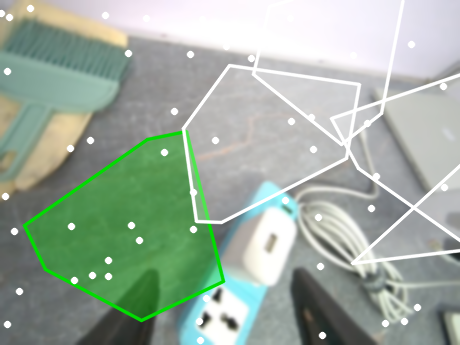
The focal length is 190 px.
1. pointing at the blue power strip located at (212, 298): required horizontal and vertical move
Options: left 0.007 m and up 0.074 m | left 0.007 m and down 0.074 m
left 0.007 m and down 0.074 m
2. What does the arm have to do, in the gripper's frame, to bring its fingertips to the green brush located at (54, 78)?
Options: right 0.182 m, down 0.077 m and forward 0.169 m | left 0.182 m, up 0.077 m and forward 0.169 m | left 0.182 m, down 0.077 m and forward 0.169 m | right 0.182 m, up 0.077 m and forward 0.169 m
left 0.182 m, up 0.077 m and forward 0.169 m
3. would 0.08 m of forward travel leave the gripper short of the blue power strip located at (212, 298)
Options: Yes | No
No
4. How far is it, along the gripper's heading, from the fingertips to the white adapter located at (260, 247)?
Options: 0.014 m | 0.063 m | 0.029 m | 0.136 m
0.029 m
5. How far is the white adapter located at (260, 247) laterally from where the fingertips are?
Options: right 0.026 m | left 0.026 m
right 0.026 m
